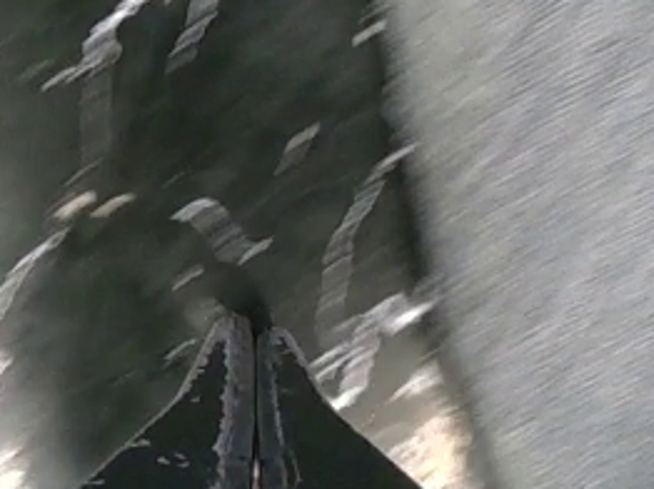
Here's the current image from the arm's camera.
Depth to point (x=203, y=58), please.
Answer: 14.2 centimeters
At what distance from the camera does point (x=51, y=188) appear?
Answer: 14.1 centimeters
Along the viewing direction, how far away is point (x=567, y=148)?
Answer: 15.2 centimeters
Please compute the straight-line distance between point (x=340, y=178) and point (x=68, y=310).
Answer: 4.6 centimeters
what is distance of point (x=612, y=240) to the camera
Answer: 15.8 centimeters
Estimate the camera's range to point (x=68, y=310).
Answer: 14.6 centimeters
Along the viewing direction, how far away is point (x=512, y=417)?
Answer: 16.2 centimeters
